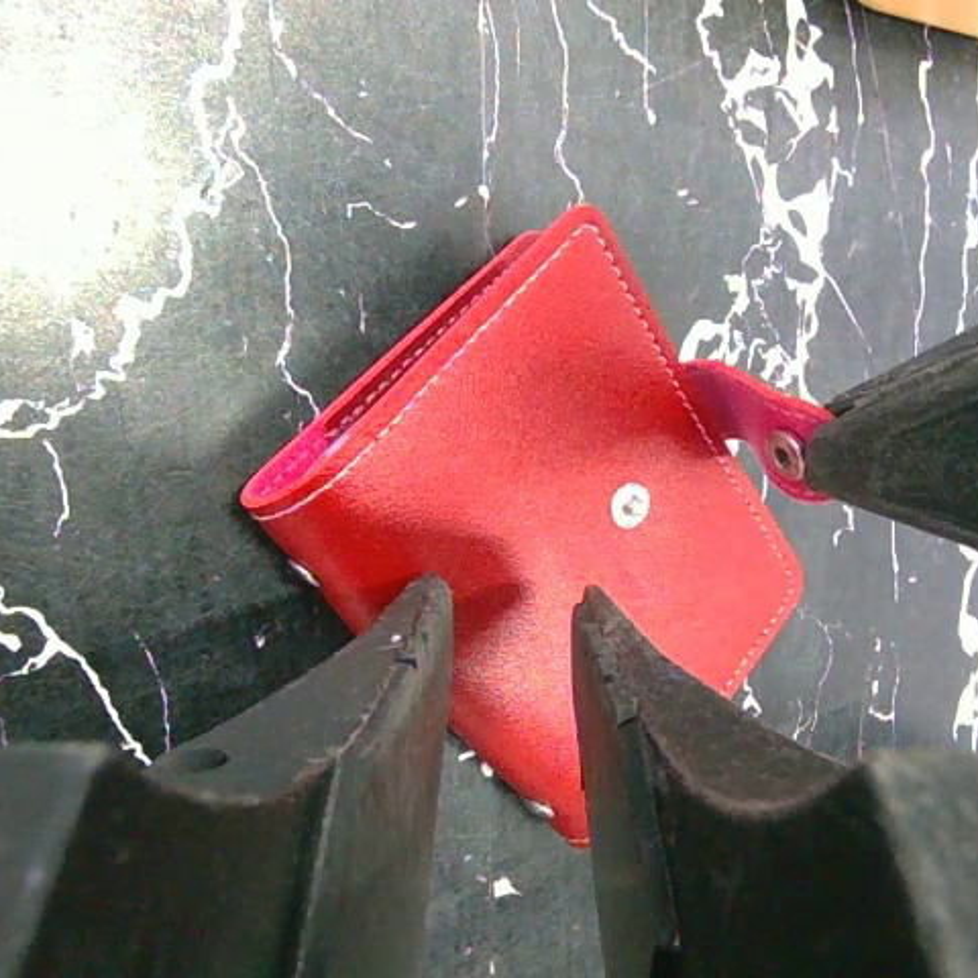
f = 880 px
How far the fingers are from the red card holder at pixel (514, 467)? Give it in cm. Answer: 2.3
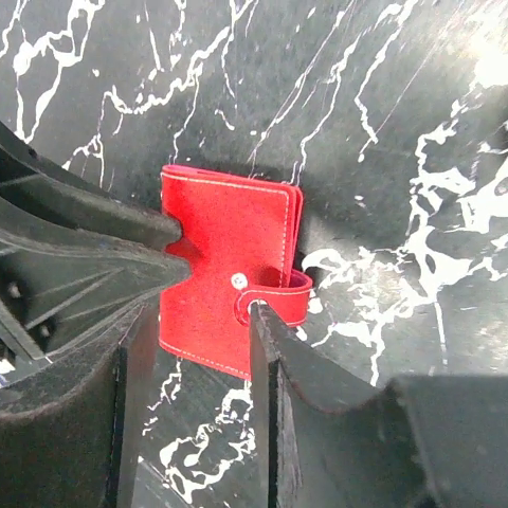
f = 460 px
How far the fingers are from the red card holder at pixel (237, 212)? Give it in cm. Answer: 8.3
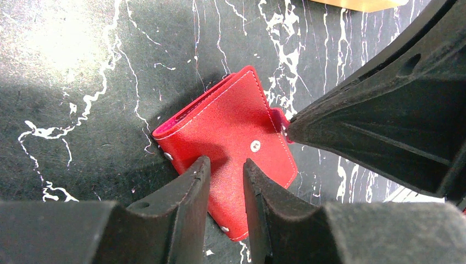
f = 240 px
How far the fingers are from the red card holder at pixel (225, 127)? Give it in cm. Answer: 2.2
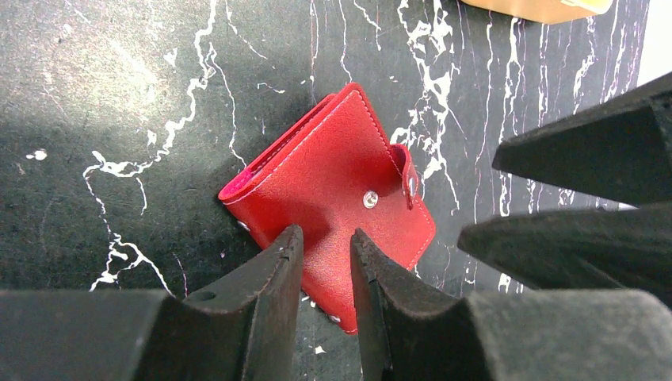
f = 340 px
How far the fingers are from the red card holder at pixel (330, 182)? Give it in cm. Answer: 2.3
